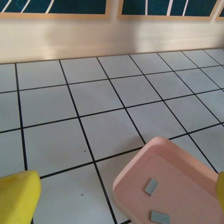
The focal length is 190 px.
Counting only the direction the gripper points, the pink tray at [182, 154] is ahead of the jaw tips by 17.1 cm.
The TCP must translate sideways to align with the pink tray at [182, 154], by 9.1 cm to the right.
